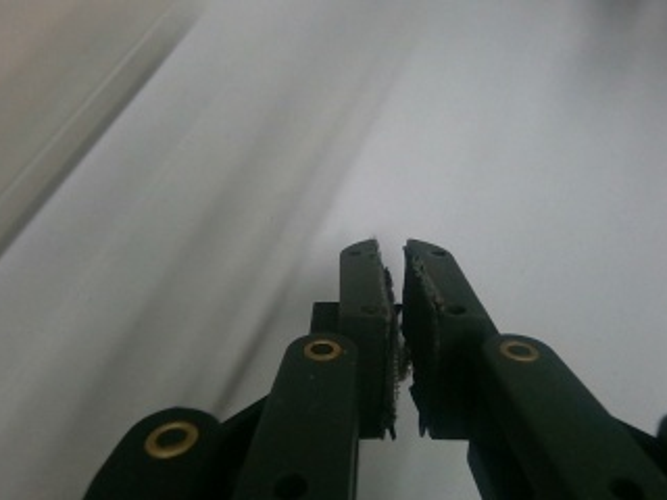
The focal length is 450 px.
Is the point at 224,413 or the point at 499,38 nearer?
the point at 224,413

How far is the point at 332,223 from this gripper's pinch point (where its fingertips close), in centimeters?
2.3

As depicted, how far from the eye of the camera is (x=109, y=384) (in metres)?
0.102

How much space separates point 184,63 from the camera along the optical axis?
0.450 ft

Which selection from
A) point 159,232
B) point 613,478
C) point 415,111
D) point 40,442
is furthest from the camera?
point 415,111

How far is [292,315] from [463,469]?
0.176 ft

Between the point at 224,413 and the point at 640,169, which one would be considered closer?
the point at 224,413

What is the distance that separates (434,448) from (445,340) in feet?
0.146

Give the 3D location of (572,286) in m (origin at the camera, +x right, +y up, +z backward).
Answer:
(0.067, -0.010, -0.123)

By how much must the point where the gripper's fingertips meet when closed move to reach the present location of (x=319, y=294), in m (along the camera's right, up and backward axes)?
(-0.018, -0.005, -0.002)

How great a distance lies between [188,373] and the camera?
0.104 meters

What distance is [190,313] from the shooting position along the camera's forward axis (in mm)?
110

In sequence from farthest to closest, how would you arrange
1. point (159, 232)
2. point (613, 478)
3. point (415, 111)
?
point (415, 111), point (159, 232), point (613, 478)

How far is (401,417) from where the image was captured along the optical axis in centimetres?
10.1

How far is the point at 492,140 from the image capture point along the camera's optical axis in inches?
5.47

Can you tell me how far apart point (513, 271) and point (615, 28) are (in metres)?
0.114

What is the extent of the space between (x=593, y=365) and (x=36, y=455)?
132mm

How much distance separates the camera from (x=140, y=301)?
0.359 feet

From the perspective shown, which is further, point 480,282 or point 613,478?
point 480,282

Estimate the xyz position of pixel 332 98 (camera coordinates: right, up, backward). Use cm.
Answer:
(0.0, 4.6, -13.8)

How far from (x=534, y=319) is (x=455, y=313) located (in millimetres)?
54

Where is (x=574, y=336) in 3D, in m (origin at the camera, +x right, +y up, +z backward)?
(0.064, -0.023, -0.117)

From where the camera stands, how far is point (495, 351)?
0.066 m

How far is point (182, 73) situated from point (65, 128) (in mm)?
36

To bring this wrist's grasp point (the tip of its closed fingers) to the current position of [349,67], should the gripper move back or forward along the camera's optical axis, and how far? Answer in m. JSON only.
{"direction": "forward", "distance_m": 0.032}

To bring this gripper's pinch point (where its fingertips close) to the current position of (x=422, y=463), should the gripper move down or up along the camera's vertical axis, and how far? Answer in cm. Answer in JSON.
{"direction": "down", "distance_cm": 4.2}

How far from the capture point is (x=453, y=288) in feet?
0.265
